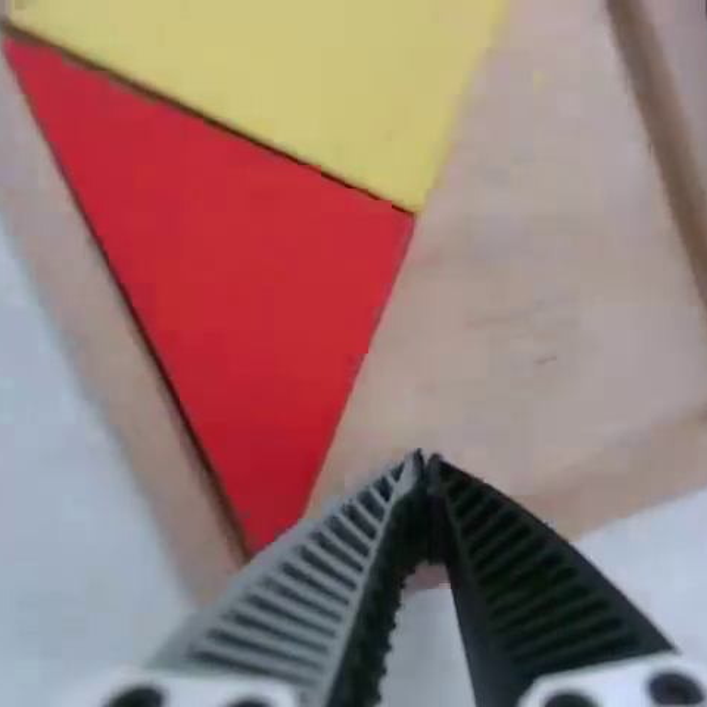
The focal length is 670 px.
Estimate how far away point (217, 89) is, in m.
0.106
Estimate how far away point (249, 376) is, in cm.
11.5
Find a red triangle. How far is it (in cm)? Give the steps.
Pixel: (254, 265)
Edges: (127, 297), (347, 187)
Apparent size = √((347 - 127)² + (297 - 187)²) = 246 px
Actual size ≈ 4.1 cm
Distance from the camera = focal length · actual size / apparent size = 670 · 4.1 / 246 = 11.2 cm
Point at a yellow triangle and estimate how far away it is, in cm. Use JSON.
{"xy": [346, 84], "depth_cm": 10.7}
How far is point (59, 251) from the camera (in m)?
0.110
